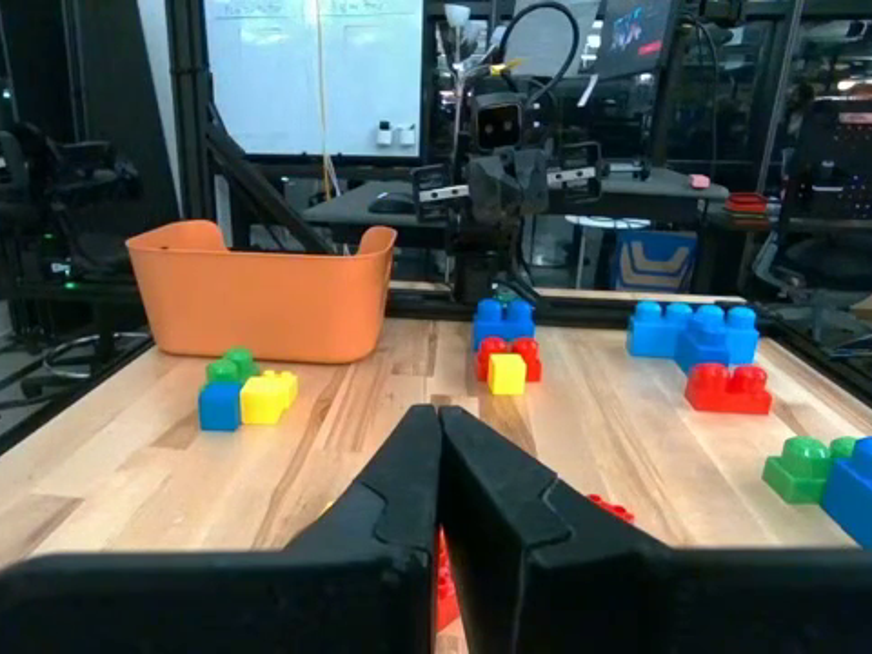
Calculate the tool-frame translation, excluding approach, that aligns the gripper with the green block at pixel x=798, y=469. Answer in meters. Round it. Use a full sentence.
The in-plane displacement from the gripper axis to the green block at pixel x=798, y=469 amounts to 0.27 meters to the right and 0.18 meters down.

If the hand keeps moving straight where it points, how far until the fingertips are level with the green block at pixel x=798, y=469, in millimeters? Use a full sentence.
Depth-wise, along the approach, the green block at pixel x=798, y=469 lies in front of the fingers by 247 millimeters.

